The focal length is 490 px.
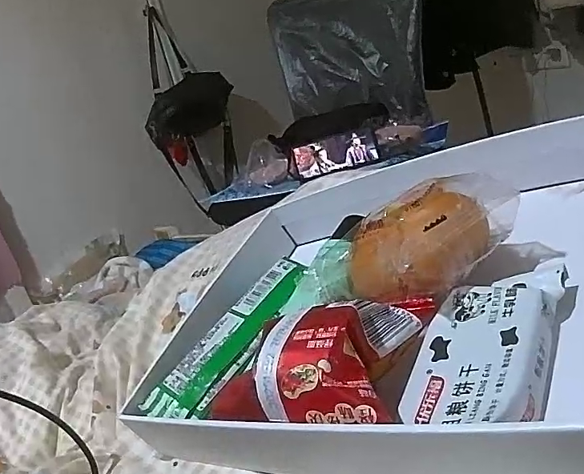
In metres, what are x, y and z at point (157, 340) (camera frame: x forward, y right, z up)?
(0.444, -0.127, -0.094)

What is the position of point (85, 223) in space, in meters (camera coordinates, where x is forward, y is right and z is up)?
(1.538, -0.677, 0.069)

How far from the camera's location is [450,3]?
138.0 centimetres

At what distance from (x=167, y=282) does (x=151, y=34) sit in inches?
56.94

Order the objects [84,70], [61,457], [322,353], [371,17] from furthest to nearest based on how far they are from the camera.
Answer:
1. [84,70]
2. [371,17]
3. [61,457]
4. [322,353]

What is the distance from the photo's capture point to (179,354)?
0.286 metres

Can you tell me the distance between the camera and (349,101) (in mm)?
1253

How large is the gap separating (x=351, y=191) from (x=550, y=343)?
187 millimetres

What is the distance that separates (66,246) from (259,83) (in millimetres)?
982

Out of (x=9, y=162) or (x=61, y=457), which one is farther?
(x=9, y=162)

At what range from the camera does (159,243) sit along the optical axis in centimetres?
117.1

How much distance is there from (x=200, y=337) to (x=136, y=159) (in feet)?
4.796

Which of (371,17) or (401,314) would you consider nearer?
(401,314)

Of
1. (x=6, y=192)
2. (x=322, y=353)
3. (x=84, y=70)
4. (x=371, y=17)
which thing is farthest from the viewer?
(x=84, y=70)

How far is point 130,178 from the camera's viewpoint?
5.352 ft

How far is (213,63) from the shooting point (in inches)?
71.41

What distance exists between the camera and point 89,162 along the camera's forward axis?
1538 millimetres

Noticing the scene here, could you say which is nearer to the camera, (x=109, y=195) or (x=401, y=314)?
(x=401, y=314)

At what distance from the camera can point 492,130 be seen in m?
1.595

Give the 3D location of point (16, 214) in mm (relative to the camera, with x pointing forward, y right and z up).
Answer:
(1385, -857, 111)

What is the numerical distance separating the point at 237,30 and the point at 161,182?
2.331ft

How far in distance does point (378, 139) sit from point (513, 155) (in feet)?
2.279

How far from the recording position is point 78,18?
4.888 feet
